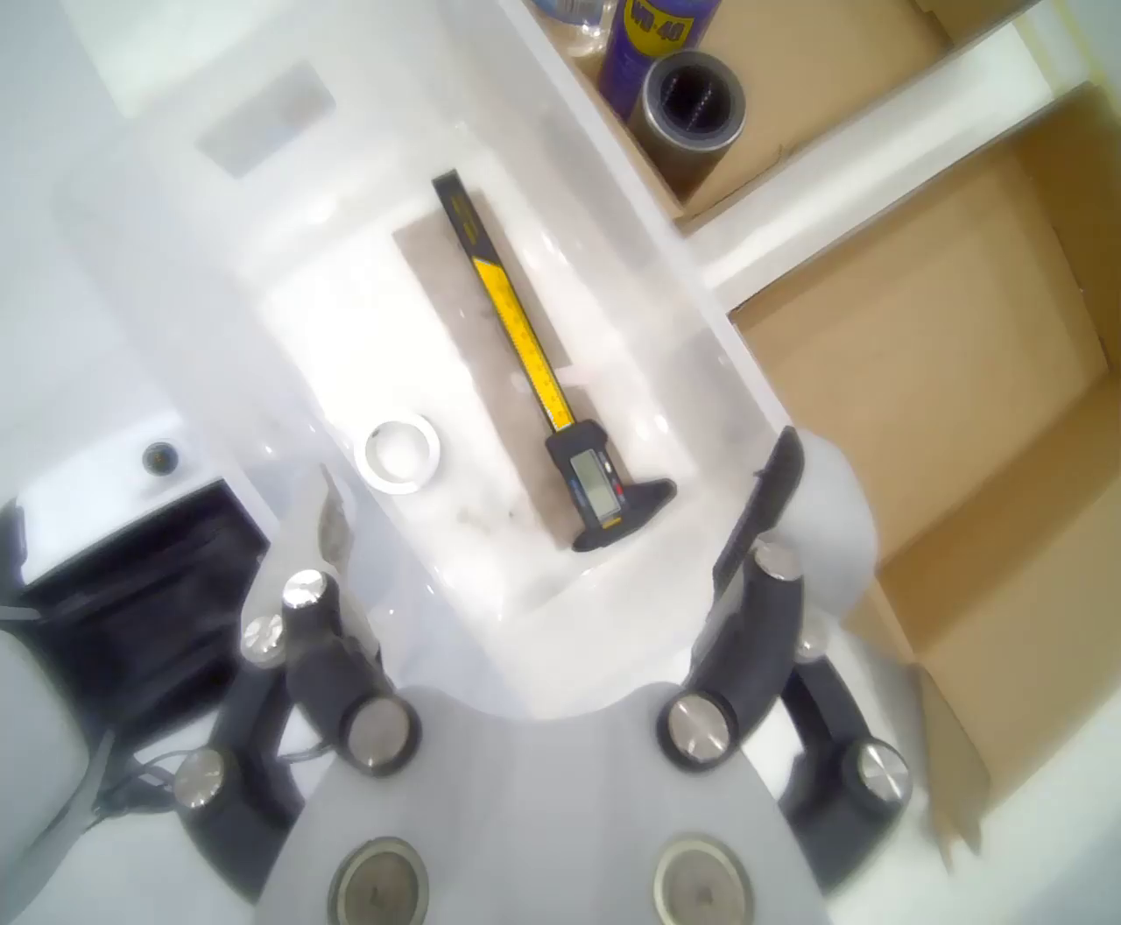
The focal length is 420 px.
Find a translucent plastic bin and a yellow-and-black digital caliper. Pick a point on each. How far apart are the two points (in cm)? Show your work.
Translucent plastic bin: pixel (263, 229), depth ~ 24.1 cm
Yellow-and-black digital caliper: pixel (613, 509), depth ~ 24.6 cm
Gap across the image ~ 26.4 cm
Depth gap = 24.6 - 24.1 = 0.5 cm
Total distance = sqrt(gap across the image**2 + depth gap**2) = sqrt(26.4**2 + 0.5**2) = 26.4 cm
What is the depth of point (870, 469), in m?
0.273
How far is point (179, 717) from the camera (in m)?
0.606
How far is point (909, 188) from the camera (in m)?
0.266
